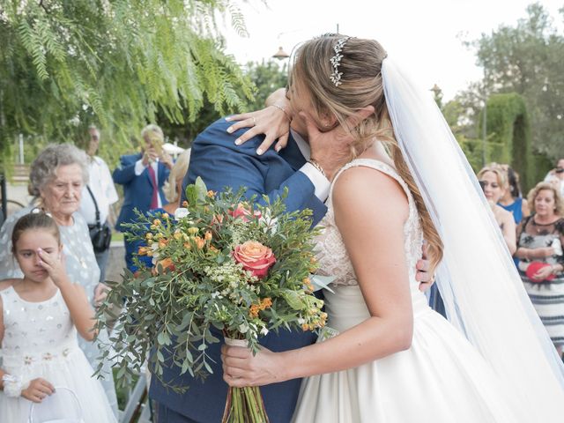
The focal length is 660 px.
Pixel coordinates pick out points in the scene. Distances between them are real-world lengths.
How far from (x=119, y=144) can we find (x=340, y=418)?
106 inches

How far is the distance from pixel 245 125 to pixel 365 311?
2.71 feet

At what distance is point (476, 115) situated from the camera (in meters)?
37.2

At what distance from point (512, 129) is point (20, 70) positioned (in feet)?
86.8

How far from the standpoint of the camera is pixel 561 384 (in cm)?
272

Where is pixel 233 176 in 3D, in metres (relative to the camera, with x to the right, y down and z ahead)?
(-0.17, -0.12, 2.31)

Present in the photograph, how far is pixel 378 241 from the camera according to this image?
2164 millimetres

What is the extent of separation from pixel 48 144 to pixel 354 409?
3.13 m

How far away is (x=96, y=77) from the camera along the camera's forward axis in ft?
10.7

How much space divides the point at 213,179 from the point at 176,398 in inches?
31.3

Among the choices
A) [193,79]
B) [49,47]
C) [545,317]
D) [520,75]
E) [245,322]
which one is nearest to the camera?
[245,322]

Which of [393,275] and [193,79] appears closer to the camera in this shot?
[393,275]

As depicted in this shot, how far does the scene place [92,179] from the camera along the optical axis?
665cm

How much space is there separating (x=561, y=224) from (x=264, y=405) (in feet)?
17.6

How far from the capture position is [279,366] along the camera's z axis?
6.74 ft

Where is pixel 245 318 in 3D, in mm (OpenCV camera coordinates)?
(-101, 295, 1817)

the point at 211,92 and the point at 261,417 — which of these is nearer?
the point at 261,417

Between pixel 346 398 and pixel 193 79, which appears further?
pixel 193 79

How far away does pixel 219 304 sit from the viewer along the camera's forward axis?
1797mm

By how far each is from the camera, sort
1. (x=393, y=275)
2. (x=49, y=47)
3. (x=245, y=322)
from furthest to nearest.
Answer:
1. (x=49, y=47)
2. (x=393, y=275)
3. (x=245, y=322)

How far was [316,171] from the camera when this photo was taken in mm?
2357

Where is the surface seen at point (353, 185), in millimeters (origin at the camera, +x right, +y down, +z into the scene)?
(246, -89, 2264)

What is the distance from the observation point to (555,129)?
1281 inches
